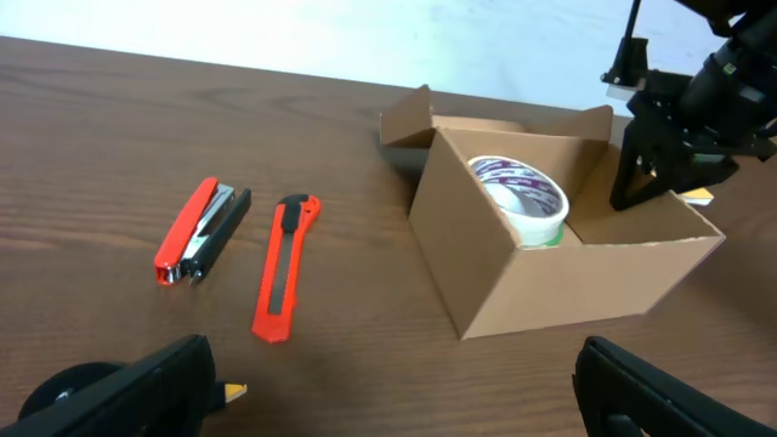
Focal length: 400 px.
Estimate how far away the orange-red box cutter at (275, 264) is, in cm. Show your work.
True size ≈ 2.6 cm
Endpoints: (264, 262), (297, 270)
Apparent size = √((297 - 264)² + (270 - 262)²) = 34 px
Distance from the camera = focal length × true size / apparent size = 400 × 2.6 / 34 = 30.6 cm
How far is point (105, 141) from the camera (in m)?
0.362
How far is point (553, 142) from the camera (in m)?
0.359
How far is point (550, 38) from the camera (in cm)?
62.2
